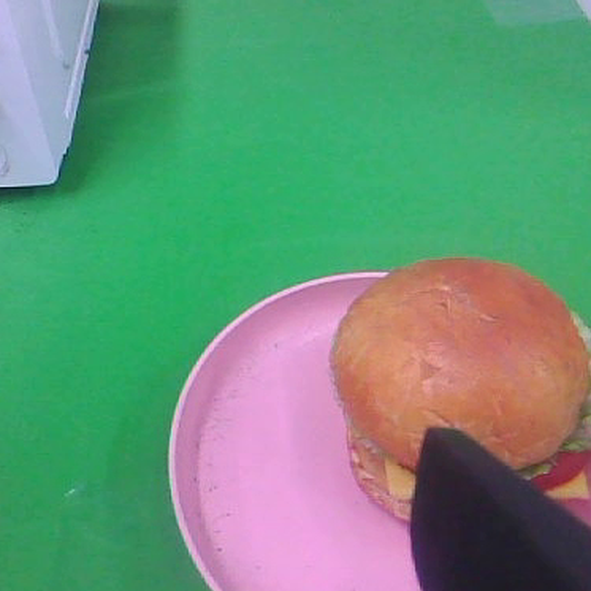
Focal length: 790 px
### For alignment with the burger at column 463, row 363, would you move the gripper left or right?
right

### How far forward along the gripper's axis does the pink plate at column 271, row 525 sit relative to the gripper's fingertips? Answer in cm. Round it.
19

### What advance is still needed to bring the fingertips level with the burger at column 463, row 363? Answer in cm. Round it.
16

### The pink plate at column 271, row 525, left or right of the fingertips, and how much? Answer in cm. Round it. Use signs: + is right.
3

